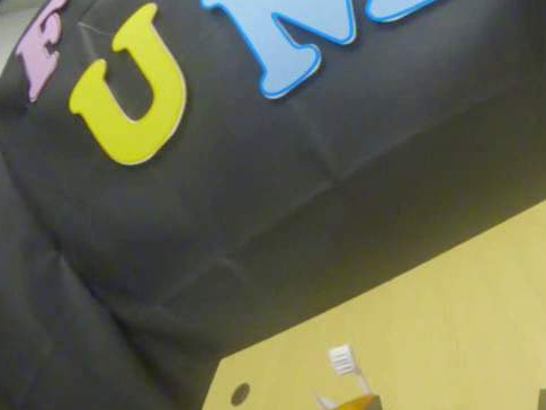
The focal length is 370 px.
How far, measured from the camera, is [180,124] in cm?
62.8

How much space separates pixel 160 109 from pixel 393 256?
50.5 cm

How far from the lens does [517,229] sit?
40.4cm

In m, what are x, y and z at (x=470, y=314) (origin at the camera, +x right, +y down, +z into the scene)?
(0.204, 0.131, 0.334)

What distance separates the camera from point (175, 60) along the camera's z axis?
1.892 feet

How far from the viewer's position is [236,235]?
0.680 meters

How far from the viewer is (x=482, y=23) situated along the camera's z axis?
371 millimetres

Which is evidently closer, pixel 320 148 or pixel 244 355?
pixel 320 148

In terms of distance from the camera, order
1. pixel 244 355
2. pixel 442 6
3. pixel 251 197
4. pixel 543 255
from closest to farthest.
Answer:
pixel 543 255 → pixel 442 6 → pixel 251 197 → pixel 244 355

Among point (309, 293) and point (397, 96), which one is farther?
point (309, 293)

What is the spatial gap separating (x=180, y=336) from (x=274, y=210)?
53.2 cm

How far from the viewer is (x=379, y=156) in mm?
512

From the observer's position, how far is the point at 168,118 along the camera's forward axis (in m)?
0.631

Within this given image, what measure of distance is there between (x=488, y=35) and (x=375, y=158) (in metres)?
0.250

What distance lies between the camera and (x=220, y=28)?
526mm

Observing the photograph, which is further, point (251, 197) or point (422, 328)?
point (251, 197)

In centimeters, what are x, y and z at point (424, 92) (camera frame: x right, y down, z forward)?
(18.5, -17.6, 44.7)

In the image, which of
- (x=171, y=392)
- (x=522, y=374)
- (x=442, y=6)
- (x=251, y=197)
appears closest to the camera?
(x=522, y=374)

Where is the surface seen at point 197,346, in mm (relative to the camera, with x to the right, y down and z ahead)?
(-229, 390, 908)

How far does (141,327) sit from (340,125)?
2.562 feet

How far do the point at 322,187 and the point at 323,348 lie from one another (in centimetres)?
27.3

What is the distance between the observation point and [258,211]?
63.9 cm

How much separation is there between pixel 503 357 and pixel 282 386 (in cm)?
35.3
